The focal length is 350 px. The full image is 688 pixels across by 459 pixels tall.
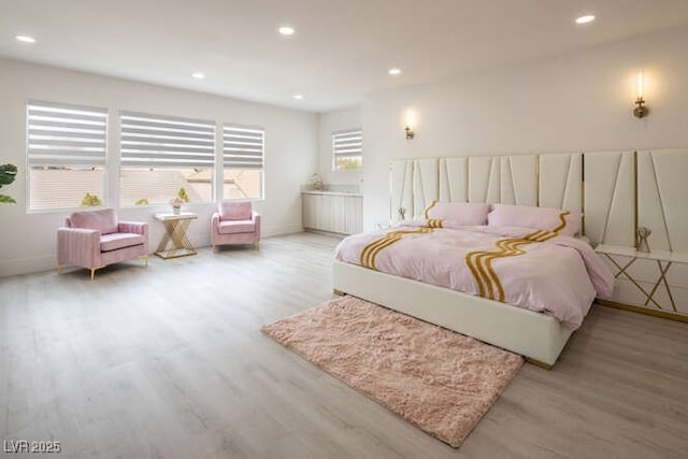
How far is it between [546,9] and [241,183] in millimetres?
5564

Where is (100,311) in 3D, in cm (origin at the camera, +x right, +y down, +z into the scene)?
(-226, 76, 329)

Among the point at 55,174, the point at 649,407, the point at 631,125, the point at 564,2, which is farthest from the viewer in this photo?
the point at 55,174

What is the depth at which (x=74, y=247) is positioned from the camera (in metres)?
4.35

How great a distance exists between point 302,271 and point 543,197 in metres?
3.10

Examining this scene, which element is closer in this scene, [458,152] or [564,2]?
[564,2]

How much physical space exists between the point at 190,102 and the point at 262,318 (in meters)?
4.46

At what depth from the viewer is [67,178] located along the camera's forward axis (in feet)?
16.2

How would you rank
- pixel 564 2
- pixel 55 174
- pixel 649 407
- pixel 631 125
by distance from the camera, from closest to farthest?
pixel 649 407, pixel 564 2, pixel 631 125, pixel 55 174

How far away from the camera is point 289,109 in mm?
7406

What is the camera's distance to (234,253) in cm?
579

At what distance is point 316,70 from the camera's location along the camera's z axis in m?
4.71

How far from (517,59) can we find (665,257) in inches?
105

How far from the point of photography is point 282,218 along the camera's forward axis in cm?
764

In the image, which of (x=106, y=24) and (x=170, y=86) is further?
(x=170, y=86)

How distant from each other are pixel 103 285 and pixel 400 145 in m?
4.45

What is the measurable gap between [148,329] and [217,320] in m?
0.53

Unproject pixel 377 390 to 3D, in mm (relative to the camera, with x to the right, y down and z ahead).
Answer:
(196, 935, 2051)

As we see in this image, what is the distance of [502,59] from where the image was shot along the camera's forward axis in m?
4.27

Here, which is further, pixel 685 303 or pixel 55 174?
pixel 55 174

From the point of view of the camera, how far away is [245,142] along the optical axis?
6.88m

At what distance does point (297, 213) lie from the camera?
26.1 ft

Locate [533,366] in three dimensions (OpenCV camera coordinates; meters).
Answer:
(1.27, 0.91, 2.37)
